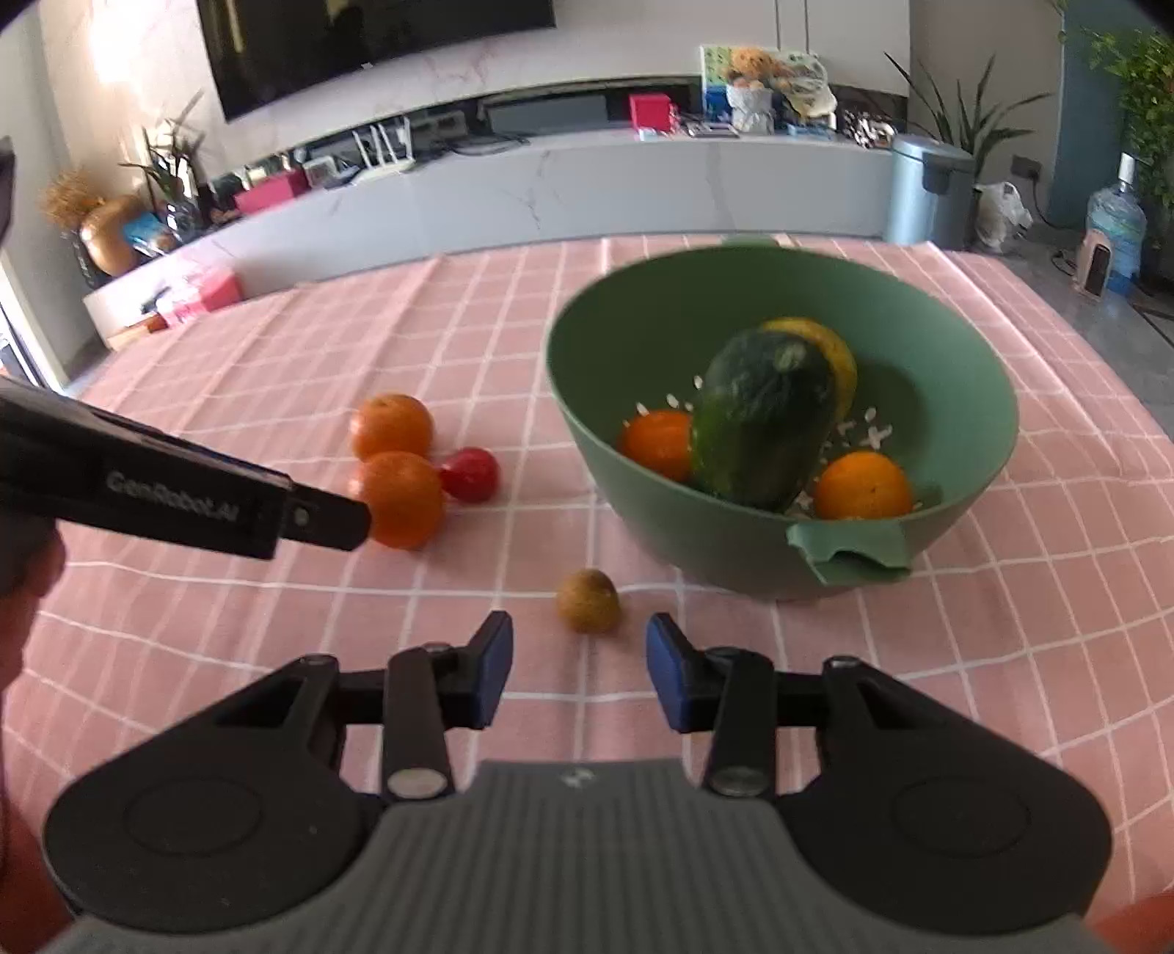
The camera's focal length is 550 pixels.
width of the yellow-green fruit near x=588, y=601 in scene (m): 0.023
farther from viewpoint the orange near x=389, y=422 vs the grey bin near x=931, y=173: grey bin
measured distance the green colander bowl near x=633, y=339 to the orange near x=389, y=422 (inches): 5.1
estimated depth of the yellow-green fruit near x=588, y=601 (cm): 19.7
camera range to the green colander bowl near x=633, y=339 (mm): 266
